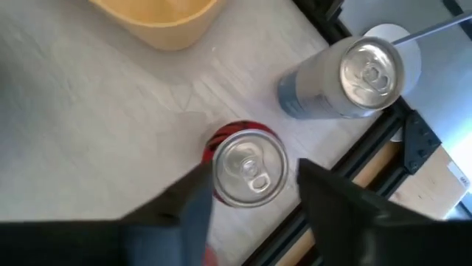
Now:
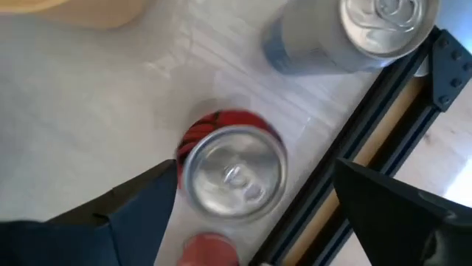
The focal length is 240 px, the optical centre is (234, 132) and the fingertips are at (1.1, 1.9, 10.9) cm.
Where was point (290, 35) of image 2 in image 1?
[302, 82]
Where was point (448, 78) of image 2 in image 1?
[416, 148]
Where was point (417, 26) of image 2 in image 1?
[389, 93]
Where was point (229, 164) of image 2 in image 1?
[246, 158]
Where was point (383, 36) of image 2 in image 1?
[366, 95]
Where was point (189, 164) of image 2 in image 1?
[218, 151]
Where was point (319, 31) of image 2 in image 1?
[324, 81]
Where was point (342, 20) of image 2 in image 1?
[341, 77]
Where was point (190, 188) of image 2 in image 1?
[216, 171]
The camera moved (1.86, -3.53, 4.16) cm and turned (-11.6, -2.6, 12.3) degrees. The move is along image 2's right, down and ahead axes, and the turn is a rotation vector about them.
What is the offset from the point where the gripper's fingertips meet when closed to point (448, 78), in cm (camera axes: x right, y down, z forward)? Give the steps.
In image 1: (416, 148)
Lens distortion: small
With the camera's turn undone = (416, 148) rotated by (11.6, 2.6, -12.3) degrees = (432, 56)
Disparity in y = 56 - 78 = -22 px
Pixels from centre = 56 - 132 = -76 px
Depth = (focal length * move down - pixels from centre * move ahead) / disparity = (240 * (-3.53) - (-76) * 4.16) / (-22) = (-847.2 - (-316.16)) / (-22) = -531.04 / (-22) = 24.1 cm
Right of the camera ≈ 21.8 cm
Down from the camera ≈ -5.5 cm
From the fingertips = (right, down, depth) - fingertips = (21.8, -5.5, 24.1) - (1.1, 1.9, 10.9) = (20.7, -7.4, 13.2) cm
Between the fingers? no
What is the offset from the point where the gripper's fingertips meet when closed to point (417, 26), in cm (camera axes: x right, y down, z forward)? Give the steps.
In image 1: (389, 93)
Lens distortion: small
With the camera's turn undone = (389, 93) rotated by (11.6, 2.6, -12.3) degrees = (398, 1)
Disparity in y = 1 - 26 = -25 px
Pixels from centre = 1 - 132 = -131 px
Depth = (focal length * move down - pixels from centre * move ahead) / disparity = (240 * (-3.53) - (-131) * 4.16) / (-25) = (-847.2 - (-544.96)) / (-25) = -302.24 / (-25) = 12.1 cm
Right of the camera = (x - centre x) * depth / focal length = (417 - 234) * 12.1 / 240 = 9.2 cm
Down from the camera = (y - centre y) * depth / focal length = (26 - 132) * 12.1 / 240 = -5.3 cm
From the fingertips = (right, down, depth) - fingertips = (9.2, -5.3, 12.1) - (1.1, 1.9, 10.9) = (8.1, -7.2, 1.2) cm
Between the fingers? no
